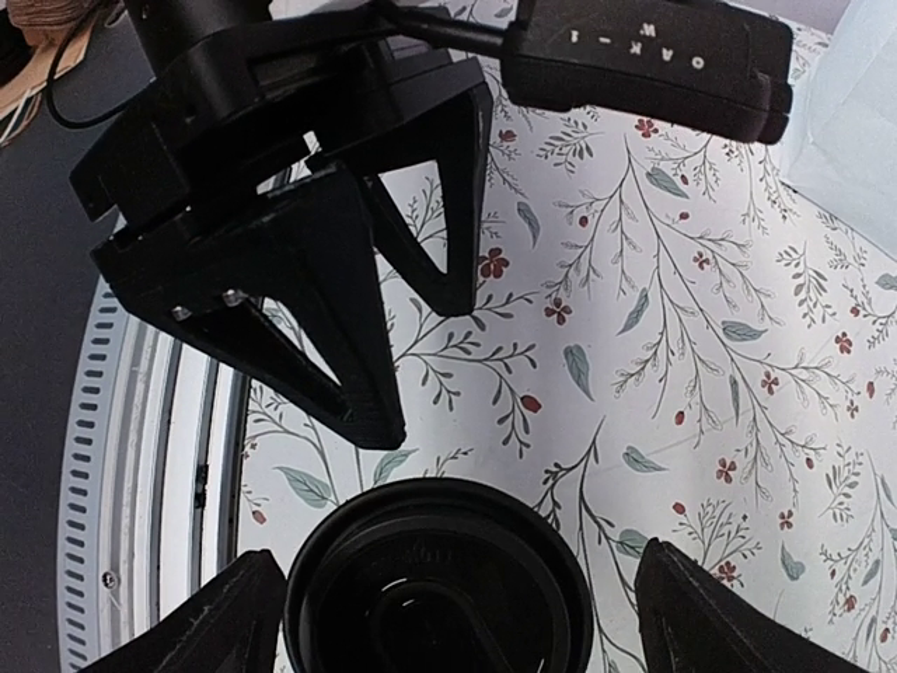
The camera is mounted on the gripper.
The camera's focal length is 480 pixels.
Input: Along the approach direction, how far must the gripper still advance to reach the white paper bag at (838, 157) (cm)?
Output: 20.1 centimeters
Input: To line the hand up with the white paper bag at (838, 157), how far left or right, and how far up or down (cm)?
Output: right 26.5 centimeters, up 9.5 centimeters
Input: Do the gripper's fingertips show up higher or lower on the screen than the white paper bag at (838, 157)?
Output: lower
